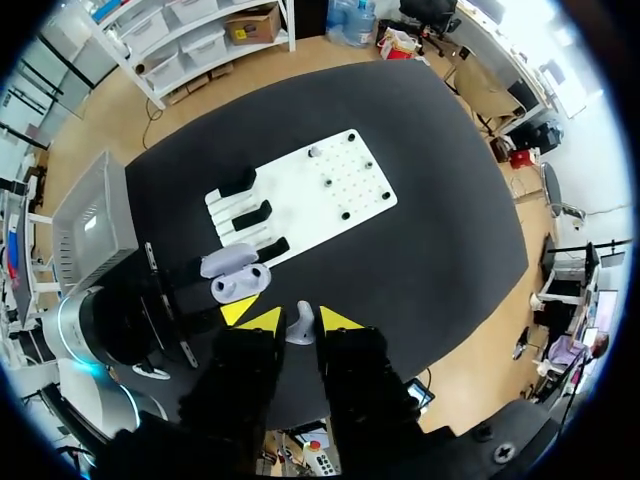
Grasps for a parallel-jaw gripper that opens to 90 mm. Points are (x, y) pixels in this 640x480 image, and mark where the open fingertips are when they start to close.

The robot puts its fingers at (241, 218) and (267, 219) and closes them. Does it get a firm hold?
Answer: No

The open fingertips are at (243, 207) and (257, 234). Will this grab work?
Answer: Yes

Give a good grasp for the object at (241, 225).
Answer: [[249, 207], [260, 230]]

